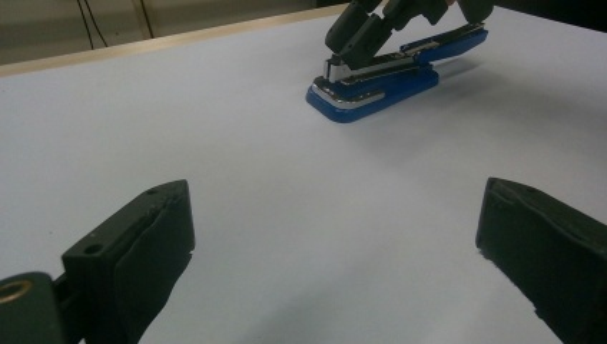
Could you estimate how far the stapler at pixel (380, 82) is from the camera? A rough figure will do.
0.27 m.
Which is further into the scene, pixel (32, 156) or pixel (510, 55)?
Pixel (510, 55).
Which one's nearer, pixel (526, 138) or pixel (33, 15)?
Pixel (526, 138).
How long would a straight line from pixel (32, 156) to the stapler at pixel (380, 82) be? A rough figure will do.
0.27 m.
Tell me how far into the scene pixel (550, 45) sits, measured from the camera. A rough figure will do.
0.40 m.
